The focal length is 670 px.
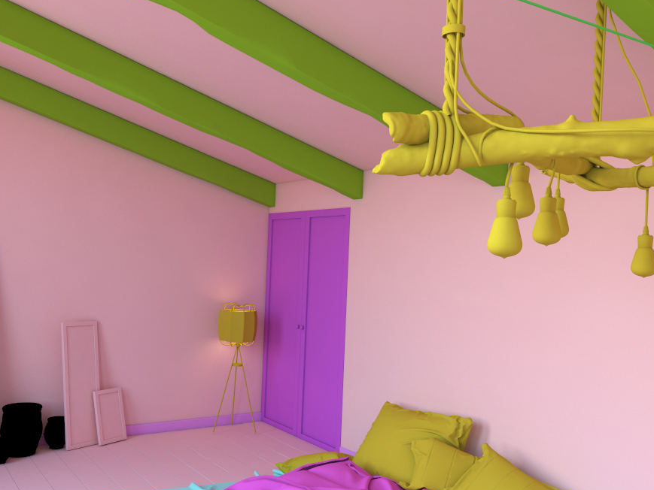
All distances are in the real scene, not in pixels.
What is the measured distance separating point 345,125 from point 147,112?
2.21 metres

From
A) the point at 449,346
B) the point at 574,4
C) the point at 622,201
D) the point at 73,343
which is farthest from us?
the point at 73,343

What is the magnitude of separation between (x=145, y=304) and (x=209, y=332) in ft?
2.81

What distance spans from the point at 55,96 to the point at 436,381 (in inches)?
183

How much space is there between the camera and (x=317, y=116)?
5570 millimetres

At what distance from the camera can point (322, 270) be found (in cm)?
728

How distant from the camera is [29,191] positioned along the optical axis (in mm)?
6672

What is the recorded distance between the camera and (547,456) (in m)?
4.79

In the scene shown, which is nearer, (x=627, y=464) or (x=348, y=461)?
(x=627, y=464)

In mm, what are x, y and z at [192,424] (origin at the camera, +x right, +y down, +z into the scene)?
(-1565, 2094, 7652)

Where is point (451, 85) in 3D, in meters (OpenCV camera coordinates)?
(0.38, -0.48, 2.05)

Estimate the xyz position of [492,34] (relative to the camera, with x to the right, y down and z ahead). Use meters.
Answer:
(0.90, -1.15, 3.70)

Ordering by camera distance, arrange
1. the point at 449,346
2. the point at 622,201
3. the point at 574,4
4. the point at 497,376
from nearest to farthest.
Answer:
the point at 574,4 → the point at 622,201 → the point at 497,376 → the point at 449,346

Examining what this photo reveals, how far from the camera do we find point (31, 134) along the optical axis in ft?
21.9

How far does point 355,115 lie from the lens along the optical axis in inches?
210

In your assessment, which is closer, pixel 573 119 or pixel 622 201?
pixel 573 119

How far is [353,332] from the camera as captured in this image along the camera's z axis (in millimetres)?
6742

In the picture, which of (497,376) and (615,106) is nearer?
(615,106)

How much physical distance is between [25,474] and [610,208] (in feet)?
17.3

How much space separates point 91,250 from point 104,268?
241mm

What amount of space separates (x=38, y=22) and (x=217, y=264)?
3.56 m

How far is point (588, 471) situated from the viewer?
4.52 m

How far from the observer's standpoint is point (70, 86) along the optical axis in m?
6.47
